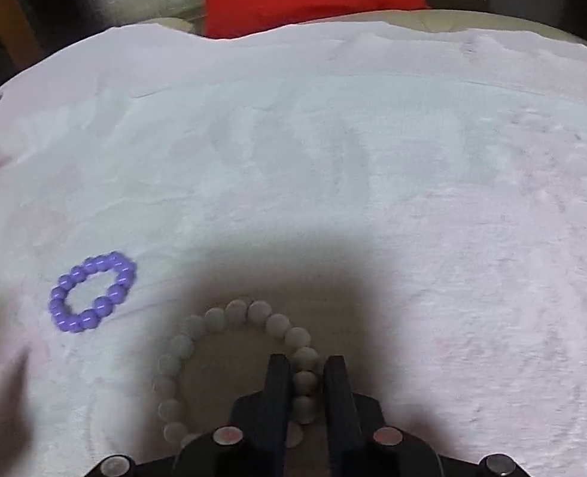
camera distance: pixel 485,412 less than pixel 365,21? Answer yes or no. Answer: Yes.
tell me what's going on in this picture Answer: a dark two-fingered gripper is at a ring of white beads lying on a pale cloth, with a smaller ring of purple beads to the left and something red at the top edge.
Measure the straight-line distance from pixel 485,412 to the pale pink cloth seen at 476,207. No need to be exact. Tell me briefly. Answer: About 10 centimetres, straight-line.
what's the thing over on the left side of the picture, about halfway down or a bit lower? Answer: it's a small ring of purple beads, like a bracelet.
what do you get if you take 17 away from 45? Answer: 28
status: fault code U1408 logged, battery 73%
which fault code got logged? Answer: U1408
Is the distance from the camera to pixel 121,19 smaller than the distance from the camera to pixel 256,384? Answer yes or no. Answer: No.
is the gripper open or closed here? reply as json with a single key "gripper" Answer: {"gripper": "nearly closed"}
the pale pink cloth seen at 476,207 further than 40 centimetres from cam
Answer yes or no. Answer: No.
